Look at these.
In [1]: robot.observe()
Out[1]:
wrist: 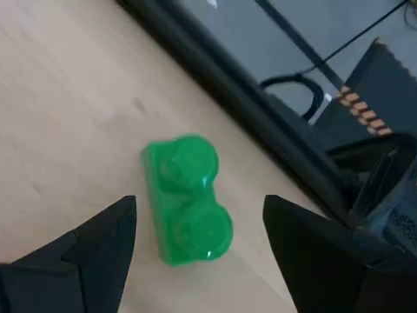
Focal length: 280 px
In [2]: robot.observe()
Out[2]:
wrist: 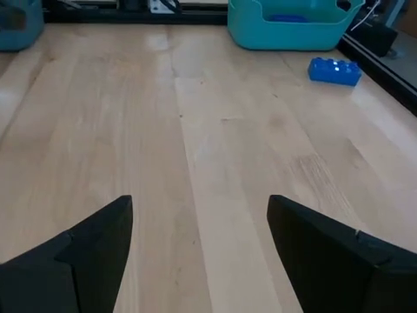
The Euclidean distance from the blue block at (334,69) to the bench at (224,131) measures 0.21 m.
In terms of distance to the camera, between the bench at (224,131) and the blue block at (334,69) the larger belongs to the blue block.
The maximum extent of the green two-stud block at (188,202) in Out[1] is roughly 0.05 m.
